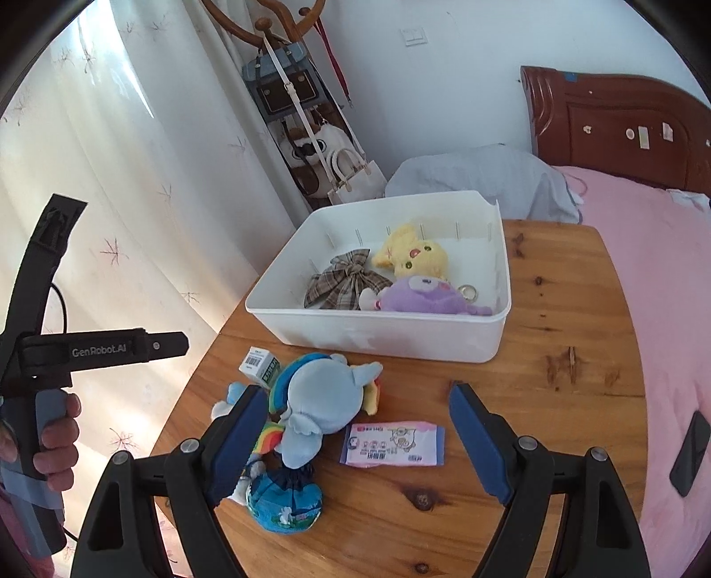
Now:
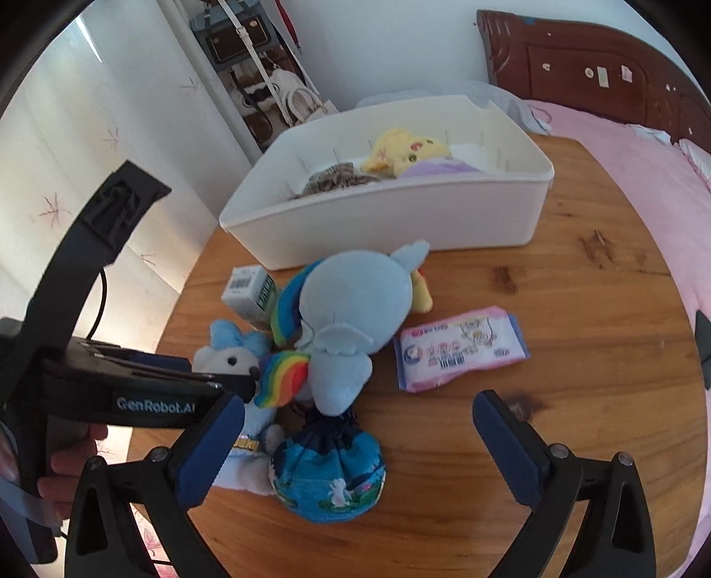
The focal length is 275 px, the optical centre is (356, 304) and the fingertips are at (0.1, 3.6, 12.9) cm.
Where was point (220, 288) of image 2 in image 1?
[245, 347]
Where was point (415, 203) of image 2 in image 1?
[382, 328]
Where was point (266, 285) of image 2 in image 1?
[272, 365]
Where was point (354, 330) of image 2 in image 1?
[313, 420]
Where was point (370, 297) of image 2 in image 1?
[328, 401]
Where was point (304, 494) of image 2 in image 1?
[264, 509]
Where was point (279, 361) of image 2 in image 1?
[264, 427]
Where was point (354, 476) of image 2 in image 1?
[297, 508]
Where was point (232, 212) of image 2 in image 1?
[255, 298]
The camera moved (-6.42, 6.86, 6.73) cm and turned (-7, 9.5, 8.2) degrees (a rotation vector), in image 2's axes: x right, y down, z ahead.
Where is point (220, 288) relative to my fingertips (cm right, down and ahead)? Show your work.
In image 1: (245, 347)
Lens distortion: too large to triangulate
Depth: about 30.6 cm
Right of the camera: about -16.7 cm
Down from the camera: about -1.9 cm
From the fingertips = (right, down, depth) - fingertips = (-16.7, -1.9, 30.6) - (0.1, 3.6, 12.9) = (-16.8, -5.5, 17.7) cm
Would the fingertips close on that exact spot? no
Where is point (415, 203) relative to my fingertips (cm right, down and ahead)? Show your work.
In image 1: (382, 328)
Lens distortion: too large to triangulate
Depth: about 19.9 cm
Right of the camera: about 4.5 cm
Down from the camera: about -7.7 cm
From the fingertips = (right, down, depth) - fingertips = (4.5, -7.7, 19.9) - (0.1, 3.6, 12.9) = (4.4, -11.3, 7.0) cm
Would the fingertips close on that exact spot? no
